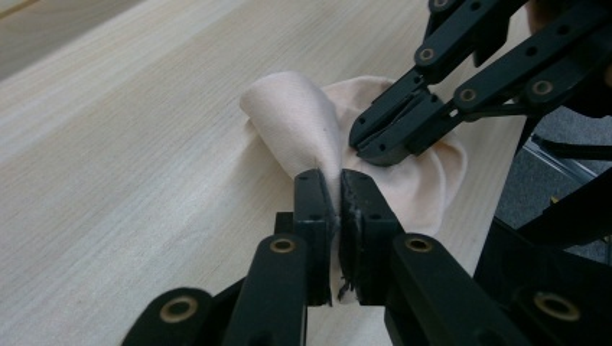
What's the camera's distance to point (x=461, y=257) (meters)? About 0.154m.
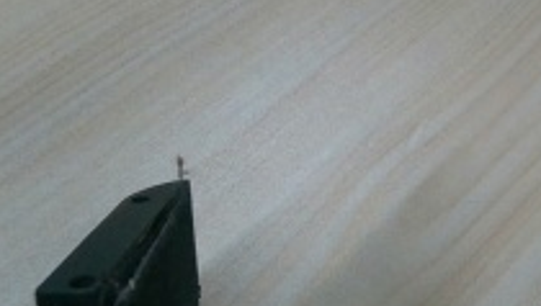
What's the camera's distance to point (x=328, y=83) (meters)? About 0.144m.
